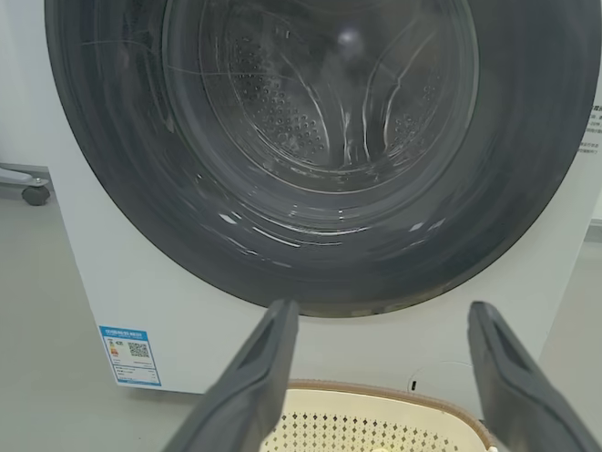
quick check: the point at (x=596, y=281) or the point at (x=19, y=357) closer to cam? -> The point at (x=19, y=357)
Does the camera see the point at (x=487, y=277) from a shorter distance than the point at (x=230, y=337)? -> Yes
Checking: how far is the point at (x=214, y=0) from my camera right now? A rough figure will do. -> About 44 centimeters
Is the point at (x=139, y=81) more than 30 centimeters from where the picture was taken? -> Yes
